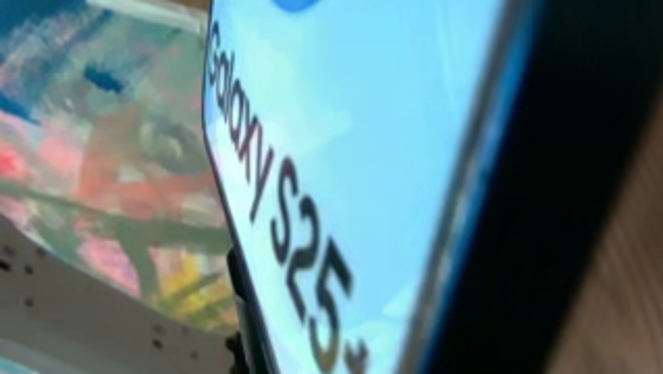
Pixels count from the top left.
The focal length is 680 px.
distance camera to the spot at pixel (188, 256): 128.7 centimetres.
straight-line distance the spot at pixel (188, 256) to the spot at pixel (102, 181): 24.1 centimetres.
the spot at pixel (25, 134) observed depth: 104.9 centimetres.
the spot at pixel (111, 140) distance from viewpoint: 107.0 centimetres.
depth of the spot at pixel (102, 181): 113.4 centimetres.
measured depth of the spot at pixel (3, 208): 116.6 centimetres.
depth at the spot at pixel (171, 173): 113.5 centimetres.
the spot at pixel (134, 219) depth estimate: 120.8 centimetres.
